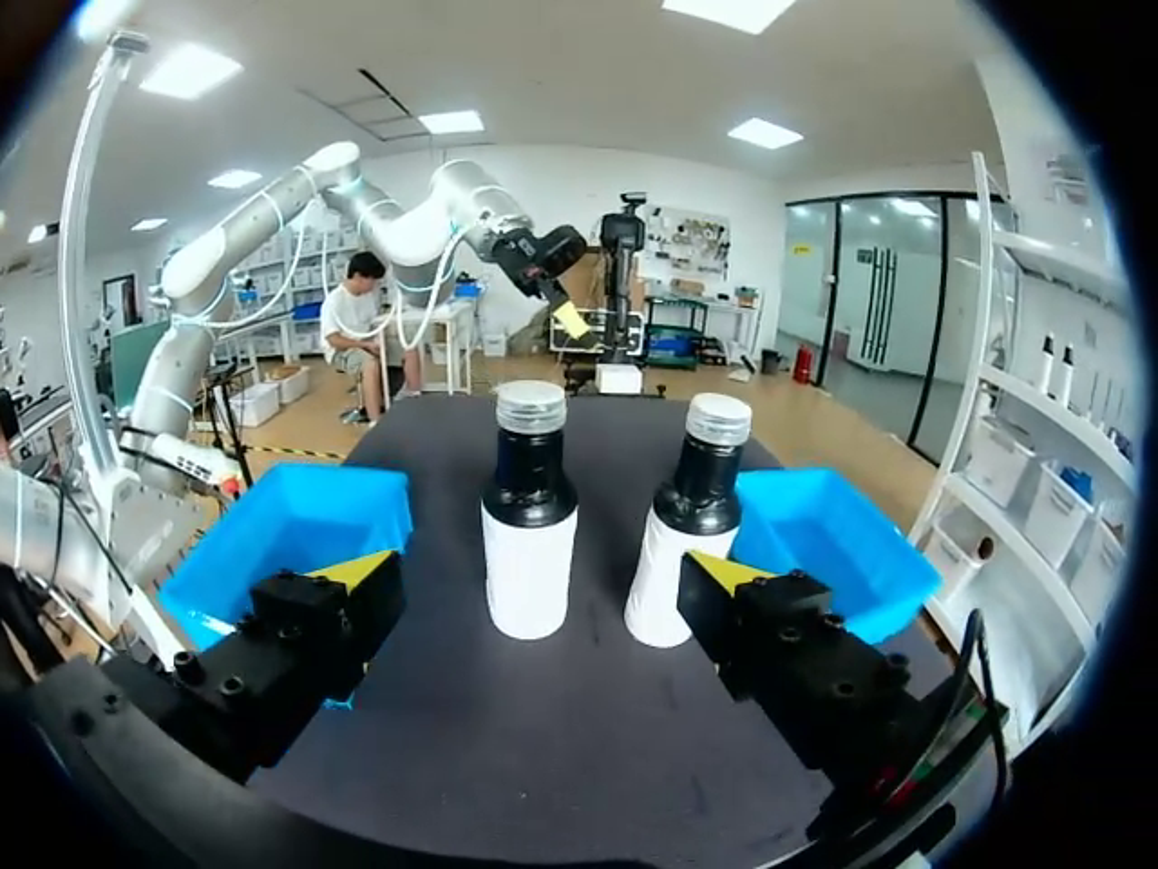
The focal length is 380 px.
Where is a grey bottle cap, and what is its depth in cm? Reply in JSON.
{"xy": [532, 406], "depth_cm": 20.3}
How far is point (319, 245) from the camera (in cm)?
365.4
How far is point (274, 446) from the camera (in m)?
2.00
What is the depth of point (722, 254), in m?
4.13
